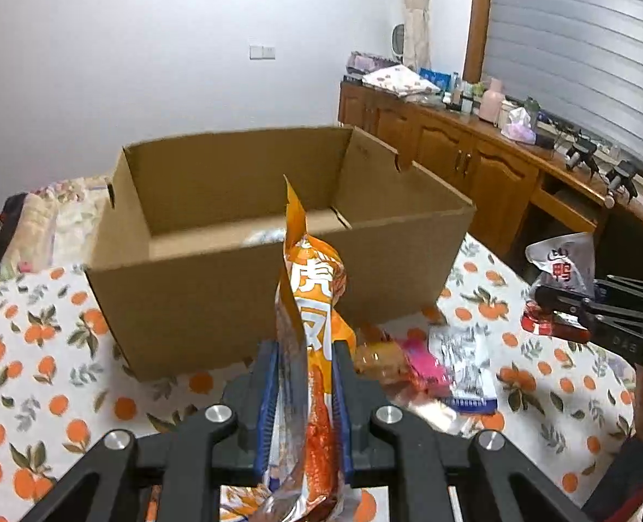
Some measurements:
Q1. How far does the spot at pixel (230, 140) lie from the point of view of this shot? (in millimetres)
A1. 373 mm, roughly.

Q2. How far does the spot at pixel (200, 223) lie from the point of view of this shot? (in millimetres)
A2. 414 mm, roughly.

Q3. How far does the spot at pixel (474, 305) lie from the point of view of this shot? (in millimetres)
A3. 350 mm, roughly.

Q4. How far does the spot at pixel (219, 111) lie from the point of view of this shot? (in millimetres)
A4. 1867 mm, roughly.

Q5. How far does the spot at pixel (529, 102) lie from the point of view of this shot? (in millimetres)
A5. 1258 mm, roughly.

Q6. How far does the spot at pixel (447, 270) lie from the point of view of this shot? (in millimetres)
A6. 309 mm, roughly.

